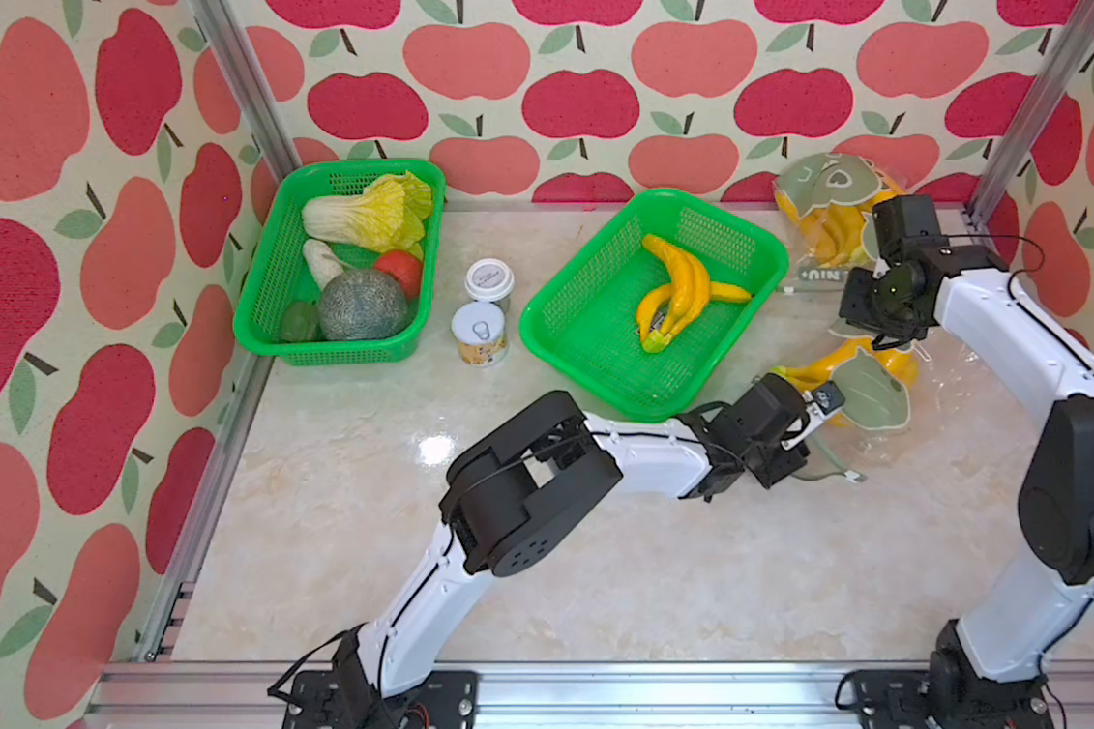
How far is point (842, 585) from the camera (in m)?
0.840
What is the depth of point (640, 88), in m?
1.100
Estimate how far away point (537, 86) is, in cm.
109.7
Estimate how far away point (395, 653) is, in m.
0.615
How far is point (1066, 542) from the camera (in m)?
0.491
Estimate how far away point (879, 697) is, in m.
0.757
